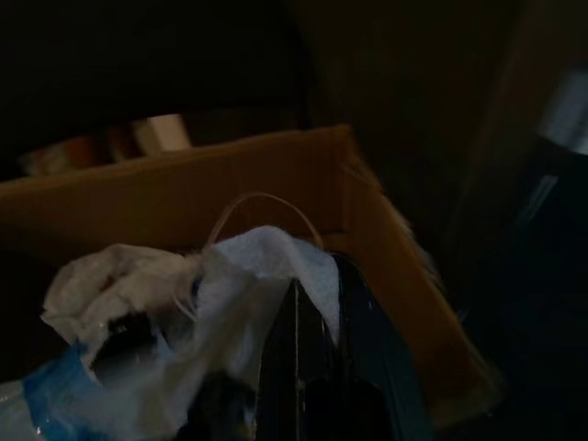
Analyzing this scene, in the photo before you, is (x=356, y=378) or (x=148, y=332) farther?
(x=148, y=332)

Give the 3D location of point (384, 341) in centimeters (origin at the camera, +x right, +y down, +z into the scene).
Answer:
(1.8, 2.5, 7.4)

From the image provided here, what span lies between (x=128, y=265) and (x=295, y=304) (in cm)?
40.3

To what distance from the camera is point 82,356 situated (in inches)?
13.17

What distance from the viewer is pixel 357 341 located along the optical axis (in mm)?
72

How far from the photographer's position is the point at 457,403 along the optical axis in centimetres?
21.7

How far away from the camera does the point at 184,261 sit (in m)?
0.395

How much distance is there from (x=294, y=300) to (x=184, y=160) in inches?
14.70

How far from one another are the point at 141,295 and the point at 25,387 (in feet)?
0.398

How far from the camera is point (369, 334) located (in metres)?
0.074

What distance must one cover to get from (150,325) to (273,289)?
28.6 cm

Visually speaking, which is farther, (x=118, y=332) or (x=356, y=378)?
(x=118, y=332)

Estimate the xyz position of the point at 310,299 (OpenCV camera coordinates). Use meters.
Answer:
(0.003, 0.018, 0.082)

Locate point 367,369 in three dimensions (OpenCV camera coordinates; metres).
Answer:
(0.013, 0.028, 0.068)

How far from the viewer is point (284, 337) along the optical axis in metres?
0.075

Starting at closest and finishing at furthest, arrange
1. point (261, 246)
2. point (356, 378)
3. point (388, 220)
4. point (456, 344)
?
point (356, 378), point (261, 246), point (456, 344), point (388, 220)

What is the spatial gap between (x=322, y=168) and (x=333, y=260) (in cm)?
39.1

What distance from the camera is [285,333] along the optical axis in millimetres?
76

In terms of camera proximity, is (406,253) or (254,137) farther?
(254,137)

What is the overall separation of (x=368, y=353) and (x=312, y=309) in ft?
0.050

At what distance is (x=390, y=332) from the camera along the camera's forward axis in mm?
76

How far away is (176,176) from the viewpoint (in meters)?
0.436

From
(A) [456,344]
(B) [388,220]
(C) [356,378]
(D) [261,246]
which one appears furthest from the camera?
(B) [388,220]
